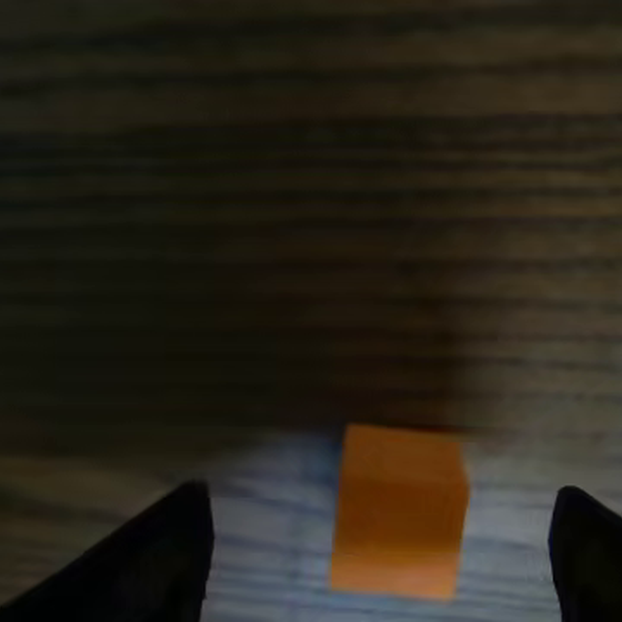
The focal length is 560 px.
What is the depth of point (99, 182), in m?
0.125
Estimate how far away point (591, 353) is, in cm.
13.2
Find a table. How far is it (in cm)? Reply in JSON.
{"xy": [387, 208], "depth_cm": 12.6}
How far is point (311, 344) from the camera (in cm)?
13.1
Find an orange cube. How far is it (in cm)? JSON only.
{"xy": [399, 520], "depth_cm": 10.8}
